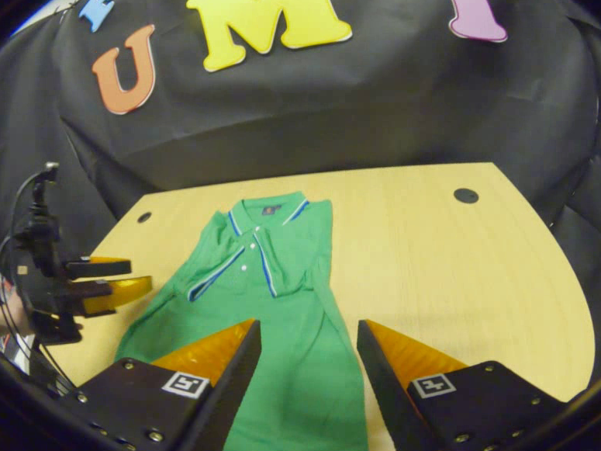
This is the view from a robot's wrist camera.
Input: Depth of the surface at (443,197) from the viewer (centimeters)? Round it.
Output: 45 centimeters
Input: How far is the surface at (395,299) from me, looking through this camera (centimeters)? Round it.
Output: 31 centimeters
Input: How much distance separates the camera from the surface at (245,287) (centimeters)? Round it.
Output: 38 centimeters
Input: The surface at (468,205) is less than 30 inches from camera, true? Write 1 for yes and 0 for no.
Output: 1
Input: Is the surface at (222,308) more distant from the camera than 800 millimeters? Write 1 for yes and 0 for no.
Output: 0
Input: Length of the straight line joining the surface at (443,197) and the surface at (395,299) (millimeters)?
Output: 281 millimeters
